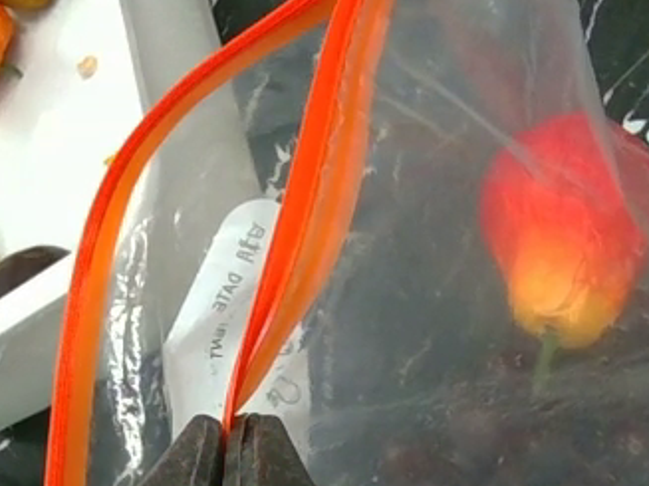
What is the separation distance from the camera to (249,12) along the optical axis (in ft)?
1.737

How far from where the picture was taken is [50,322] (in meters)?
0.375

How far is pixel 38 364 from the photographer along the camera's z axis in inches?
16.63

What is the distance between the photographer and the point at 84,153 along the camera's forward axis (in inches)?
22.31

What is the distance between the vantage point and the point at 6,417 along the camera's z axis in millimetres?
491

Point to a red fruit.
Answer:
(558, 221)

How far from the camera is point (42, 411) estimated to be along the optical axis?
1.733 feet

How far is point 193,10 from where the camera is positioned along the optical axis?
487mm

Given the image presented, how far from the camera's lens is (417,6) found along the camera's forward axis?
181 millimetres

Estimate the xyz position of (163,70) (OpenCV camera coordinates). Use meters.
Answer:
(-0.075, -0.078, 0.401)

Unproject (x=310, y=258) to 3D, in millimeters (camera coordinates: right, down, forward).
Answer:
(-3, 3, 144)
